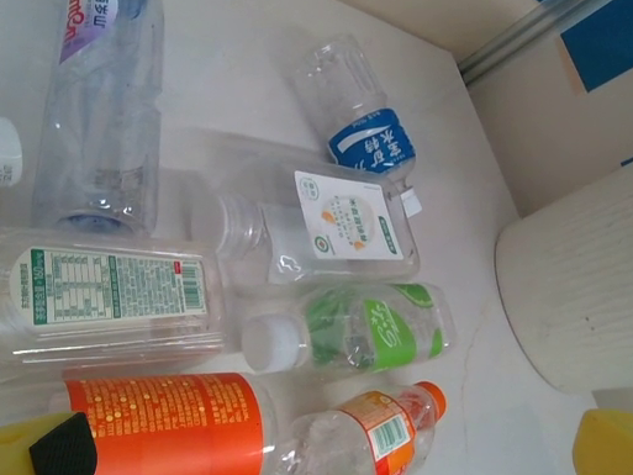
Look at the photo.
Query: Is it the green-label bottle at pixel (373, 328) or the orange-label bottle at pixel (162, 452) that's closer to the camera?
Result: orange-label bottle
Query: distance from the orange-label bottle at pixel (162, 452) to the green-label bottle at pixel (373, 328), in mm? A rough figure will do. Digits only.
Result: 149
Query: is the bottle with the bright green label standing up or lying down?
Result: lying on its side
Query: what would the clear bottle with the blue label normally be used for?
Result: it's normally used for holding a drink.
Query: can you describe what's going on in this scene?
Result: a bunch of clear plastic bottles with different coloured labels are lying on a white surface. there's a pale ribbed container off to the right, and yellow gripper tips show at the bottom corners.
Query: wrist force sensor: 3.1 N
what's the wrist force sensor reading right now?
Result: the wrist force sensor reads 3.1 N.
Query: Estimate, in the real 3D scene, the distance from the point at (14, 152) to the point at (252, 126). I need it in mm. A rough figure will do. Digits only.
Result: 194
